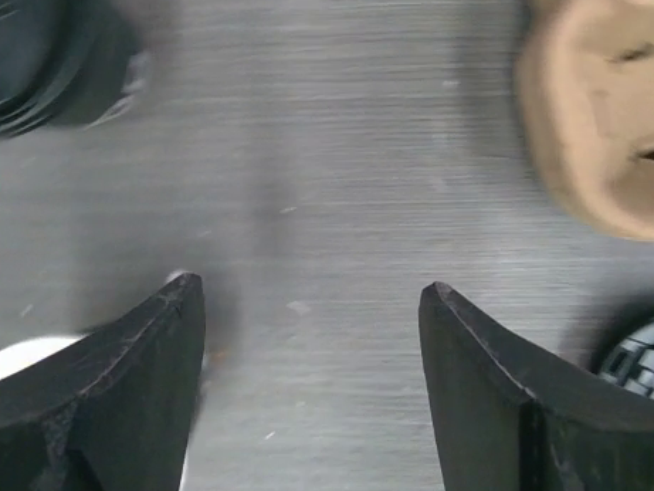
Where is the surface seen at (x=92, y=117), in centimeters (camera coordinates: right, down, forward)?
(-10.3, -5.7, 26.8)

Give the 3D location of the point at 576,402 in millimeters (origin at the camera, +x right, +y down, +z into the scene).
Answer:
(31, 20, 78)

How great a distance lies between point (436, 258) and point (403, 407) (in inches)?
3.16

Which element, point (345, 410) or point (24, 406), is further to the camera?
point (345, 410)

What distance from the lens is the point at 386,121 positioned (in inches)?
12.19

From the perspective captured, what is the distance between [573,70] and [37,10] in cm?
18.9

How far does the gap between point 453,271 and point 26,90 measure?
213mm

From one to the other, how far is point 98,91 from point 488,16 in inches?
7.50

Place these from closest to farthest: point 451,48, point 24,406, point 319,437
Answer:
point 24,406 → point 451,48 → point 319,437

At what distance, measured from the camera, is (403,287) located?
318 mm

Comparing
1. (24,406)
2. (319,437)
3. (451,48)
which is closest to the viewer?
(24,406)

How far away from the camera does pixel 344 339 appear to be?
12.68 inches

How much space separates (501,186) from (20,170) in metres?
0.249

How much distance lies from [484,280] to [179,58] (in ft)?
0.633

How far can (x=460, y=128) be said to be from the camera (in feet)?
1.015

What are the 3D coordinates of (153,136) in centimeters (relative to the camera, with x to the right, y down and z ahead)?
(-8.9, -5.6, 31.3)

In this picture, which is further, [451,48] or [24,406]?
[451,48]

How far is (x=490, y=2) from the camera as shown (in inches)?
11.90

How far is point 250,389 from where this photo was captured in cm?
32.6

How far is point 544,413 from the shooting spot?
7.2cm

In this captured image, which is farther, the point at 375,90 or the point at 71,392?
the point at 375,90

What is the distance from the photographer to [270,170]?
0.314 meters

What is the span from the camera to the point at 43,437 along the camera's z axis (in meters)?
0.065
